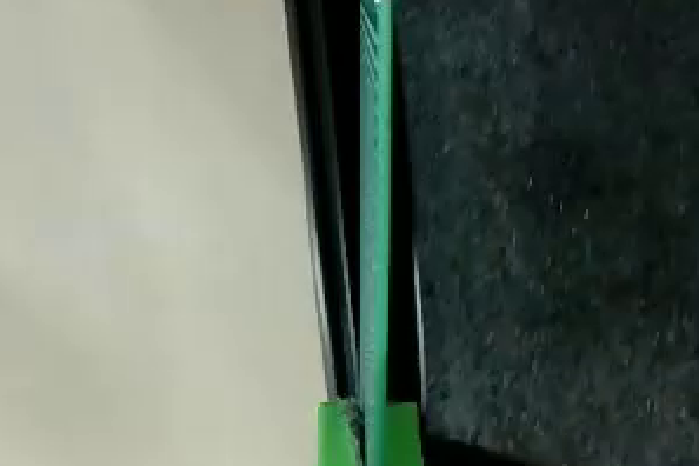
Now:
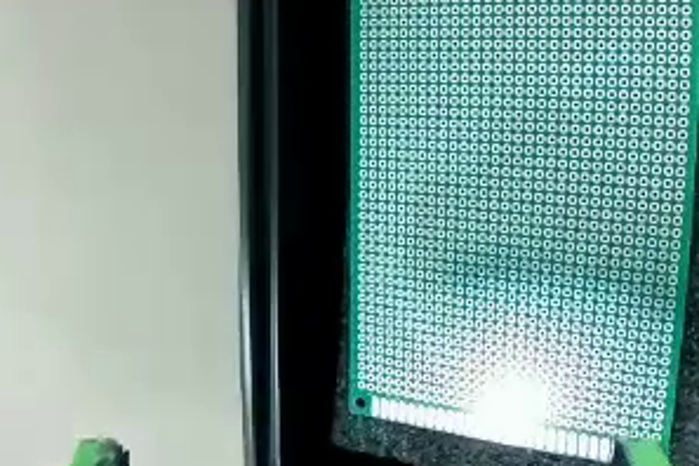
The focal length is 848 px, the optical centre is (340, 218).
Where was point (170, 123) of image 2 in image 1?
[270, 141]
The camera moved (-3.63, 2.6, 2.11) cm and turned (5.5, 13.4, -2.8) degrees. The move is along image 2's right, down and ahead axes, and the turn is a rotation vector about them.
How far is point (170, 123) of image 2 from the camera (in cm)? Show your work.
Match in image 1: (270, 141)
Lens distortion: small
Corrected for the turn = (270, 141) rotated by (-5.5, -13.4, 2.8) degrees = (65, 213)
Shift in x = 65 - 170 = -105 px
Pixels from centre = 65 - 340 = -275 px
Depth = (focal length · move right - pixels from centre · move ahead) / shift = (848 · (-3.63) - (-275) · 2.11) / (-105) = (-3078.24 - (-580.25)) / (-105) = -2497.99 / (-105) = 23.8 cm
